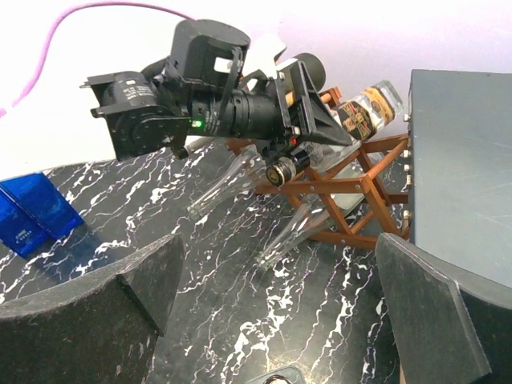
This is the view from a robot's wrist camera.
Operator: Suppose a robot must pull the bottle at (x=364, y=114), not push it, so it ends up further off-centre in the image. Which side of the bottle at (x=364, y=114) should the gripper hold, right or left? Answer in JSON.
Robot: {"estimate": "right"}
Operator: If this photo were cropped to just its right half, would most of the bottle at (x=364, y=114) survive the crop? Answer in JSON.
Robot: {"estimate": "yes"}
